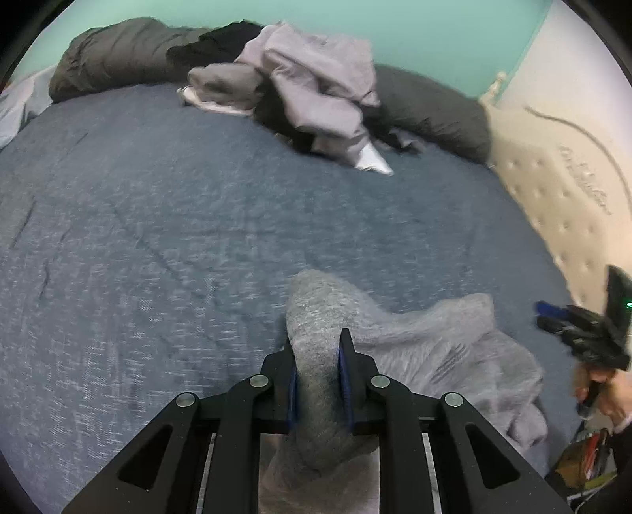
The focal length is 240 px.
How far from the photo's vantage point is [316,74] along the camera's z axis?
0.348 metres

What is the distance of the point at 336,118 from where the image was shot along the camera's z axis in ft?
1.186

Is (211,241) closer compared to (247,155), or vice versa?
(211,241)

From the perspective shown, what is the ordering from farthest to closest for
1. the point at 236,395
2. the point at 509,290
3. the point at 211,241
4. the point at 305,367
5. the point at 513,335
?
the point at 509,290 > the point at 513,335 > the point at 211,241 > the point at 305,367 > the point at 236,395

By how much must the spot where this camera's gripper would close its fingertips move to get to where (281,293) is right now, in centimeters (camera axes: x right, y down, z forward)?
(-3.4, -1.1, 10.8)

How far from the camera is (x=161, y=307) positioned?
0.595 ft

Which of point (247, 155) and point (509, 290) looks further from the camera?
point (509, 290)

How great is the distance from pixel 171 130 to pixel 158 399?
429mm

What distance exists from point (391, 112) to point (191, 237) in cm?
75.8

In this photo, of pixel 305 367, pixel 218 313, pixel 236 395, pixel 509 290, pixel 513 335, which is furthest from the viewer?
pixel 509 290

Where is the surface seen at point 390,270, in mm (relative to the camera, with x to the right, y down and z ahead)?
(99, 2, 314)

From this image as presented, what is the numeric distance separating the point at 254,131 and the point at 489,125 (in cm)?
101.3

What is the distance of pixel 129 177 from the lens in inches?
9.76

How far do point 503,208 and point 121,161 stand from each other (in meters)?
1.092

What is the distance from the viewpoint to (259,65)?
1.120 feet

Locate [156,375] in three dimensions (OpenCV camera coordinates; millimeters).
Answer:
(-127, 84, 151)

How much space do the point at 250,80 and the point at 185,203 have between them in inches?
12.10

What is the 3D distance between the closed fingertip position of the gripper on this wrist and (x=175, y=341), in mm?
126

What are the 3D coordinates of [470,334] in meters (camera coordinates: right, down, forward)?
(0.167, 0.071, 0.220)

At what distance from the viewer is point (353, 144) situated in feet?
1.340

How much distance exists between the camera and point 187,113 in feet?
1.262

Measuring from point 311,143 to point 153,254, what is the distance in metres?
0.333

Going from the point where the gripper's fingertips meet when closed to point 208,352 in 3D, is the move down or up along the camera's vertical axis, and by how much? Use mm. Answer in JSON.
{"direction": "down", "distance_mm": 34}

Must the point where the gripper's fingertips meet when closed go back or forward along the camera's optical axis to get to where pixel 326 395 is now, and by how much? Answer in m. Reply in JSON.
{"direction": "back", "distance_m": 0.040}

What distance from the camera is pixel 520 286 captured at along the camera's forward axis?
44.2cm

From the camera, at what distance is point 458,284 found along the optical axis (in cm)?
35.5
